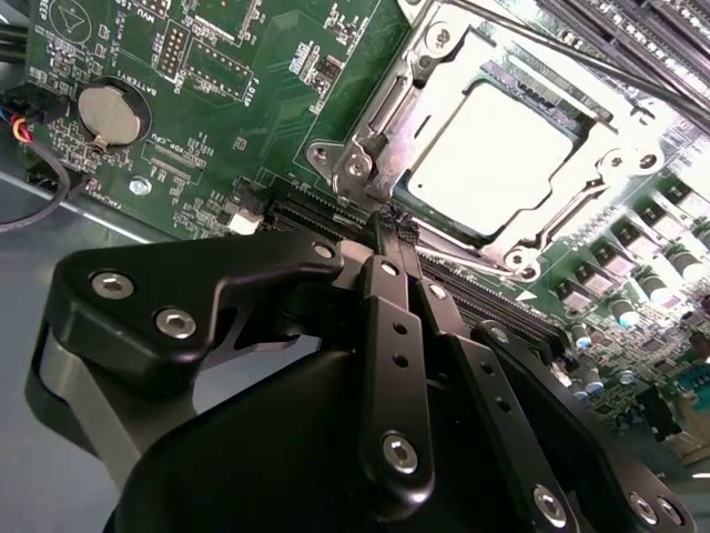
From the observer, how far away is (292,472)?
0.204 feet

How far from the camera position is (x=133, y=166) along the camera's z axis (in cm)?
15.9

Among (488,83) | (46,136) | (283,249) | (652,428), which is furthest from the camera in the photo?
(652,428)

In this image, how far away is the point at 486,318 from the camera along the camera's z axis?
189 mm

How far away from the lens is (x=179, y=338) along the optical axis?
6.9cm

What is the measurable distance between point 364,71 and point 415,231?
0.055 meters

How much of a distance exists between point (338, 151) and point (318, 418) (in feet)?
0.327

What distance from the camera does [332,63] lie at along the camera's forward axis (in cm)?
13.4

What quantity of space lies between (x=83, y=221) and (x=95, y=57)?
5.8cm

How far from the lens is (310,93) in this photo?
140 millimetres

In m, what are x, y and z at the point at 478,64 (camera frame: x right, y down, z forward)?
(0.036, -0.057, 0.124)

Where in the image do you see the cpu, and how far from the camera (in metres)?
(495,154), 0.140 metres

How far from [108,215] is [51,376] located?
0.112 meters

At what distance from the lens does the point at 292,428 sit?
0.226 ft

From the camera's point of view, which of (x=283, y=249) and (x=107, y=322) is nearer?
(x=107, y=322)

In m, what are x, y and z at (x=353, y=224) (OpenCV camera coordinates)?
(0.000, -0.015, 0.167)

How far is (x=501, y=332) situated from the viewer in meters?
0.121

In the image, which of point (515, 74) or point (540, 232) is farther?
point (540, 232)
